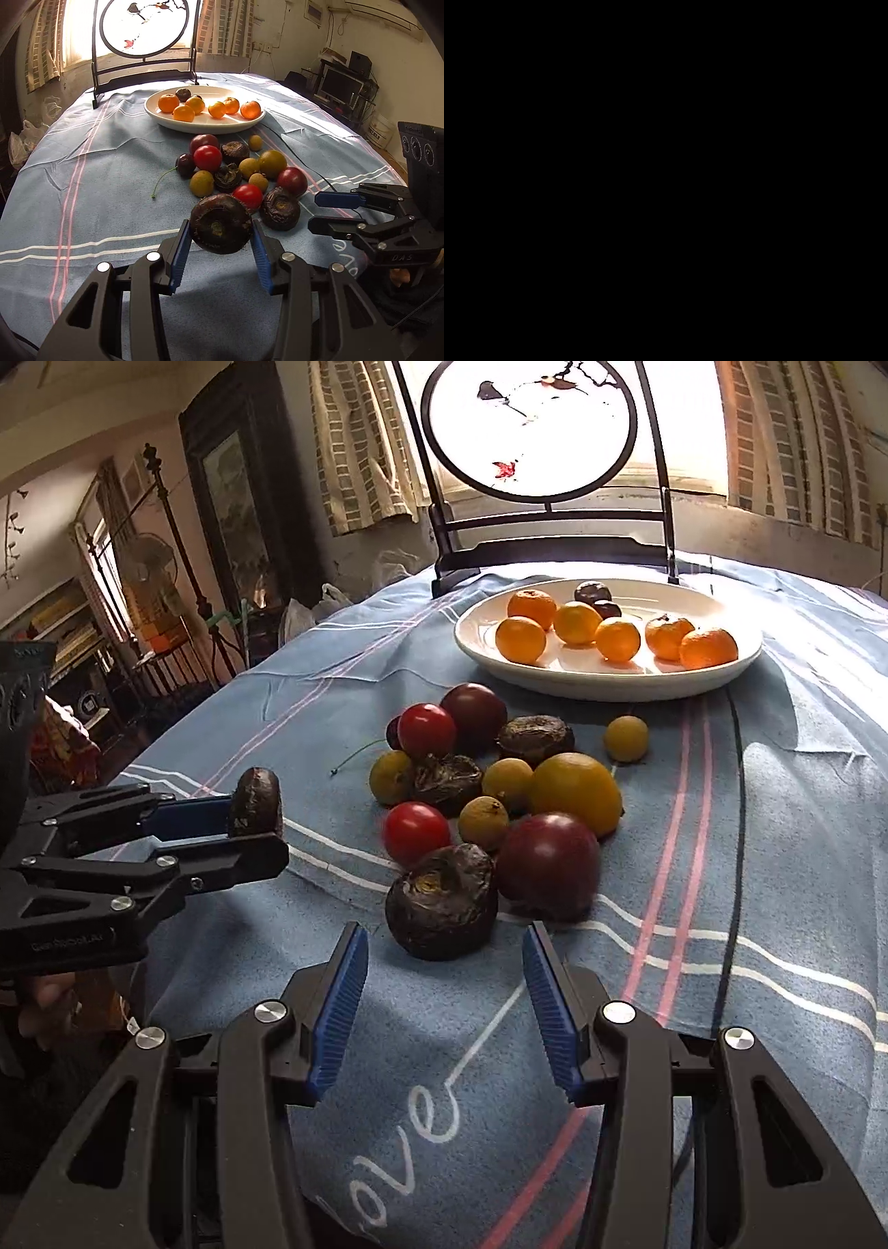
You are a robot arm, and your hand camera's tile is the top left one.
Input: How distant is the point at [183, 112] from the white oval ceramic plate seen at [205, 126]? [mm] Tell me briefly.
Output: Just about 62 millimeters.
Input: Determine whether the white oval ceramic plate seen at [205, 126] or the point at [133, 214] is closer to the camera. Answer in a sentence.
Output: The point at [133, 214] is in front.
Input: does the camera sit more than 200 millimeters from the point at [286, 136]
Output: yes
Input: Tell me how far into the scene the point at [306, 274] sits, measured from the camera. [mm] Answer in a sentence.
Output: I'd estimate 62 millimeters.
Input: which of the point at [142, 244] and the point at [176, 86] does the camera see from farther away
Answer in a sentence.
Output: The point at [176, 86] sits farther back.
